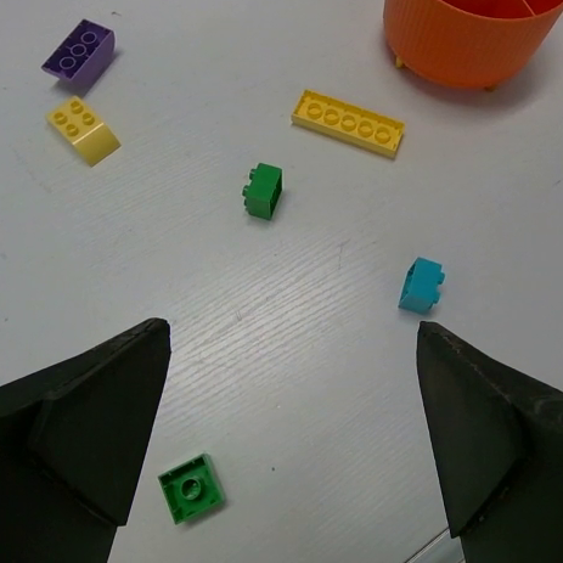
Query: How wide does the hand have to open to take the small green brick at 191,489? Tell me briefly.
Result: The small green brick at 191,489: about 0.033 m.
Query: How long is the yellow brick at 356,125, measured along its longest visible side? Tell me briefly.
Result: It measures roughly 0.096 m.
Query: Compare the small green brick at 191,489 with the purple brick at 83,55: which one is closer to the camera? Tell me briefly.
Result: I'd say the small green brick.
